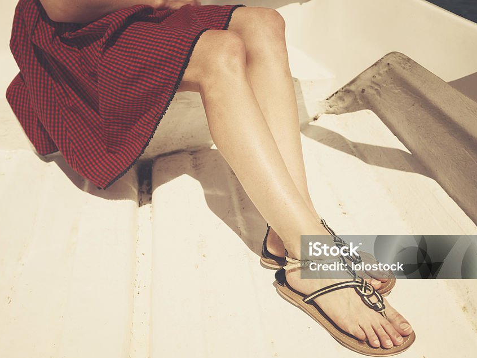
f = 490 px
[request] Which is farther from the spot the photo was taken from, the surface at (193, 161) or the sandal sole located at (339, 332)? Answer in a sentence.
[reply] Between the surface at (193, 161) and the sandal sole located at (339, 332), the one lying at greater depth is the surface at (193, 161).
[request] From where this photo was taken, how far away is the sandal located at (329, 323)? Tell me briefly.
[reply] The sandal located at (329, 323) sits 29.4 in from the camera.
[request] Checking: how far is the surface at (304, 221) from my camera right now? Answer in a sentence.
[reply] The surface at (304, 221) appears at a camera distance of 28.5 in.
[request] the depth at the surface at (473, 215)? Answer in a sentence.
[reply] The estimated depth of the surface at (473, 215) from the camera is 36.3 in.
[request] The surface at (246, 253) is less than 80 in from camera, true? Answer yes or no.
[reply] yes
